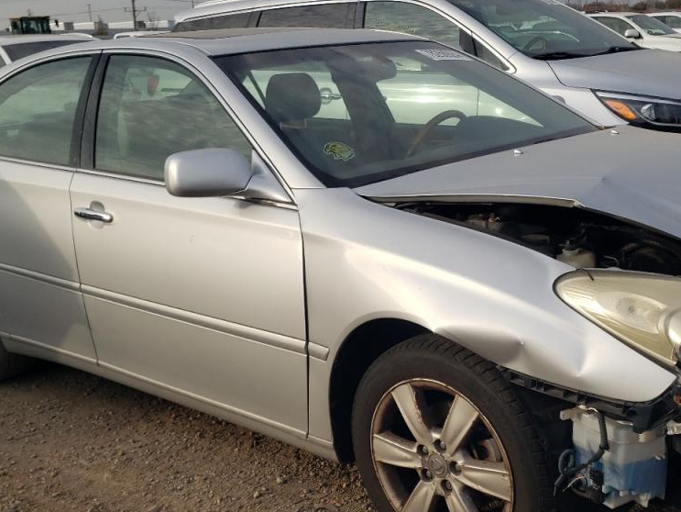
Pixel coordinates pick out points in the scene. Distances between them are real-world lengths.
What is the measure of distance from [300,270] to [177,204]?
654 millimetres

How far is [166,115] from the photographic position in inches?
152

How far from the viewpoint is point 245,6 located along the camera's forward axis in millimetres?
8863

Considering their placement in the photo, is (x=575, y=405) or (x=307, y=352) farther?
(x=307, y=352)

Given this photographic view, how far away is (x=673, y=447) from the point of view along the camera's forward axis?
8.64 ft

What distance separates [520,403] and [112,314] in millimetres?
1931

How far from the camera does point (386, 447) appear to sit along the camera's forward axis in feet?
10.1

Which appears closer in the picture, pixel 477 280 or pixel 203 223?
pixel 477 280

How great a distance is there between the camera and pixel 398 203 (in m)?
3.18

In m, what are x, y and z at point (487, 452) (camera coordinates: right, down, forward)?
(0.44, 0.60, 2.88)

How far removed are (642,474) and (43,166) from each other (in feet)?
9.51

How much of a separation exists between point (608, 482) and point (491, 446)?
0.37 m

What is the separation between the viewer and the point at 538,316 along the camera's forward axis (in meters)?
2.64

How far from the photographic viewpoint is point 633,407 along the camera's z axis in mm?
2483

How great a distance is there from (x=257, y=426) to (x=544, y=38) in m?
5.21

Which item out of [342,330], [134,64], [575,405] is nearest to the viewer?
[575,405]

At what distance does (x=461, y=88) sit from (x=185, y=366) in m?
1.65

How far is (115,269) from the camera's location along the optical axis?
153 inches

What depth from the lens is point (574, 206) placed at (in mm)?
2812

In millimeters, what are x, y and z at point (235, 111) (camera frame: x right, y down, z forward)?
(-378, -518, 3556)

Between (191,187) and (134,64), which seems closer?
(191,187)

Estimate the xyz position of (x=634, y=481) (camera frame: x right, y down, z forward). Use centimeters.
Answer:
(80, 61, 257)

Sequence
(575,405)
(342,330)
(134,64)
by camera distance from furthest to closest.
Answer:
(134,64)
(342,330)
(575,405)
